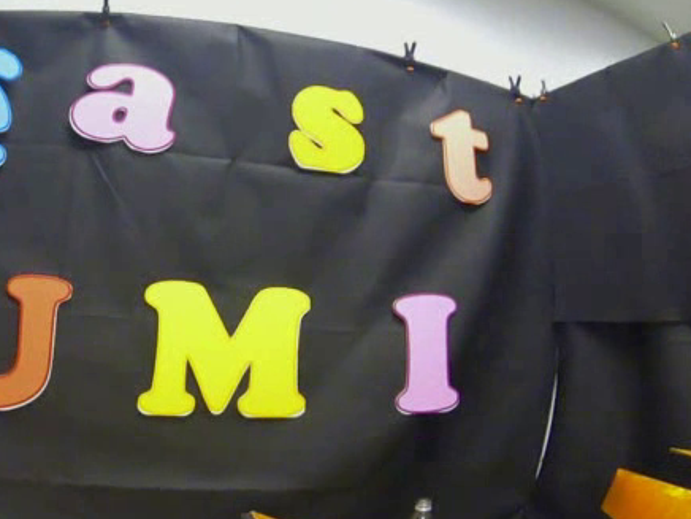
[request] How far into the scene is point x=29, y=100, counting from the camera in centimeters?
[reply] 87.4 centimetres
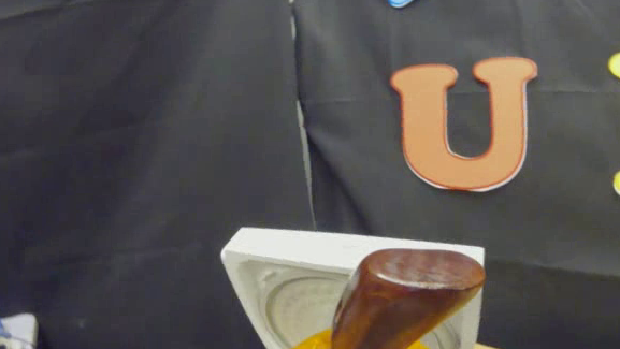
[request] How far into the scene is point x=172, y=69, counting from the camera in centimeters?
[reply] 88.3 centimetres
